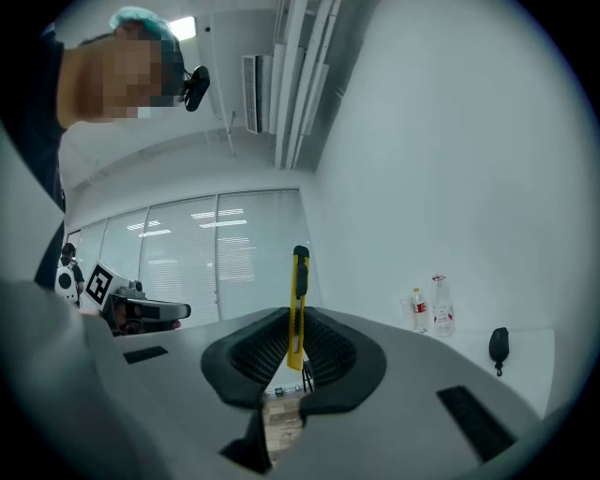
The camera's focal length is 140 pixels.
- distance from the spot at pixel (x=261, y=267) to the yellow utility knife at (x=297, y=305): 1.48 m
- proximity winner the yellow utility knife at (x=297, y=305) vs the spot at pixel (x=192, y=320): the yellow utility knife at (x=297, y=305)
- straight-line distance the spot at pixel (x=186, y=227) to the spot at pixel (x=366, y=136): 2.09 m
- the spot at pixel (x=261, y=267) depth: 1.49 m
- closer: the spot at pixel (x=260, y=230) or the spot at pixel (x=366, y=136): the spot at pixel (x=366, y=136)
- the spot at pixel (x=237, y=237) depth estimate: 1.56 m
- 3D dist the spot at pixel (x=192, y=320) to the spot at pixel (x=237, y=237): 1.05 m
